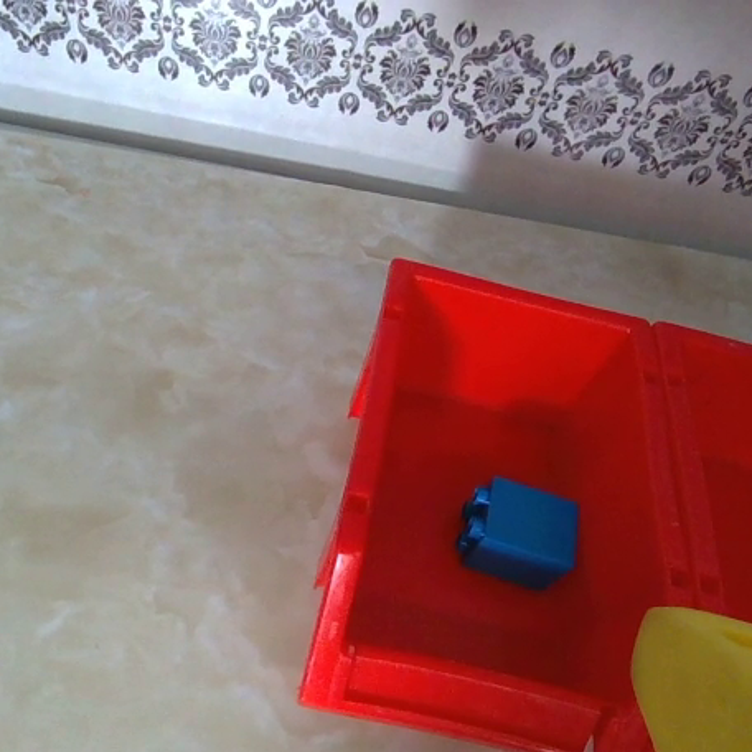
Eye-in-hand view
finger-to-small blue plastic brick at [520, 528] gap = 20.0 centimeters.
